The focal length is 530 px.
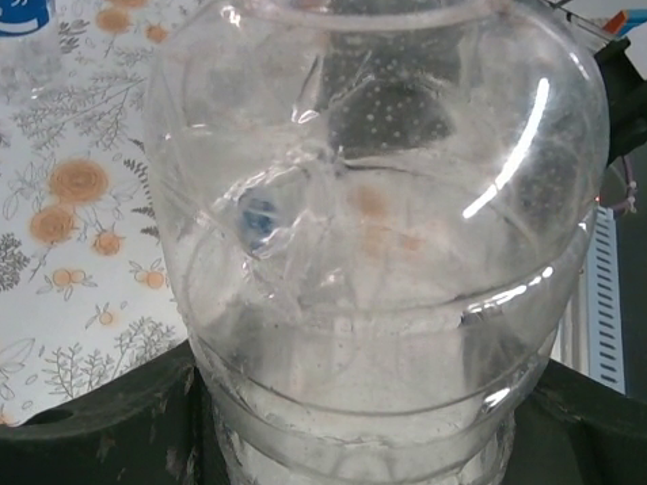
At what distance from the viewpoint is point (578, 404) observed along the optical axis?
0.254 ft

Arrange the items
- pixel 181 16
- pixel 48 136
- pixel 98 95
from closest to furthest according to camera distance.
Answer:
pixel 48 136 → pixel 98 95 → pixel 181 16

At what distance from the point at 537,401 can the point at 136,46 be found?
49.9 centimetres

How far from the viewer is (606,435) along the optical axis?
60 mm

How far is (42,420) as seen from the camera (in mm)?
81

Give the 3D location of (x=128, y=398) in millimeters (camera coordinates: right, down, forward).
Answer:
(-31, 25, 86)

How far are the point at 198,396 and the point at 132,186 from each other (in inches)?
13.99

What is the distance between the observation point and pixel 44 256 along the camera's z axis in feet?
1.252

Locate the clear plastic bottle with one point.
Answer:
(375,197)

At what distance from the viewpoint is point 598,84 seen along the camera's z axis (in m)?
0.468

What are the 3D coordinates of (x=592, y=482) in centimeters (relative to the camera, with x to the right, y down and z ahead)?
(3.3, 3.0, 6.3)

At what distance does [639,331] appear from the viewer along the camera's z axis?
514mm

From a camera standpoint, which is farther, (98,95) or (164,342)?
(98,95)

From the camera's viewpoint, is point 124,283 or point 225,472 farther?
point 124,283

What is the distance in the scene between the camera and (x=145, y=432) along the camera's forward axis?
3.07 inches

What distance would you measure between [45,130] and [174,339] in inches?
7.76

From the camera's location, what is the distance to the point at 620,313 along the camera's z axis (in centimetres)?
51.7

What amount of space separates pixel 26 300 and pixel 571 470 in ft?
1.235
